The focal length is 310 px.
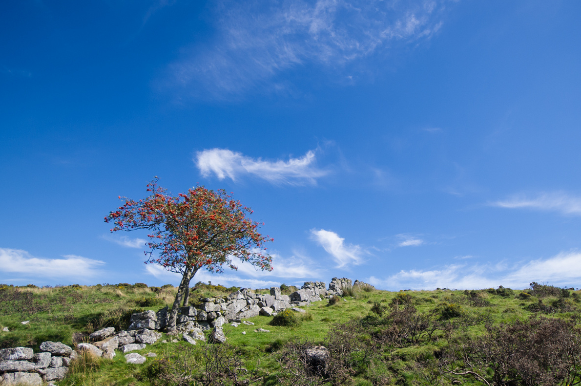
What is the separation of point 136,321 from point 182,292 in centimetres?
282

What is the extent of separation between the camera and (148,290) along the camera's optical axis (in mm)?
33925

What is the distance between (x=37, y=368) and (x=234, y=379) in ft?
23.1

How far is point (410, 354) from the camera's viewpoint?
1333 centimetres

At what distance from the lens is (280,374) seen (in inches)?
468

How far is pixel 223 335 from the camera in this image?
1651cm

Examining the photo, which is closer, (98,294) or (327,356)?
(327,356)

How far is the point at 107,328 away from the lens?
16.2 metres

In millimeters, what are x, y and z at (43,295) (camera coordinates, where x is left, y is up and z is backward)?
(20332, -8967, -27739)

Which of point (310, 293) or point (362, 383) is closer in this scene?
point (362, 383)

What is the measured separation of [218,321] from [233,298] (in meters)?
3.17

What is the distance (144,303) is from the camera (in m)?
23.1

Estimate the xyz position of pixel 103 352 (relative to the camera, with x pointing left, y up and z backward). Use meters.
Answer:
(7.84, -6.94, -13.54)

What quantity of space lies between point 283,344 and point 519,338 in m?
11.1

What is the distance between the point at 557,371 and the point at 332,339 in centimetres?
889

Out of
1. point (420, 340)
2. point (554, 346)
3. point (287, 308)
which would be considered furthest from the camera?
point (287, 308)

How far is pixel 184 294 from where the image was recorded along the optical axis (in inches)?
814

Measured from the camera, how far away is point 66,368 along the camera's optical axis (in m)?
12.3

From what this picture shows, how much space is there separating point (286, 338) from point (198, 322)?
20.9 feet

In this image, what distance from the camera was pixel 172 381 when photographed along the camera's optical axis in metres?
11.1

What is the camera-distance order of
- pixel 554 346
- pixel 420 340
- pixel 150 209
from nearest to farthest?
pixel 554 346 < pixel 420 340 < pixel 150 209

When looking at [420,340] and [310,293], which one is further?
[310,293]

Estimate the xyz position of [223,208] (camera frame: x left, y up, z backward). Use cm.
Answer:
(419, -128, -2075)
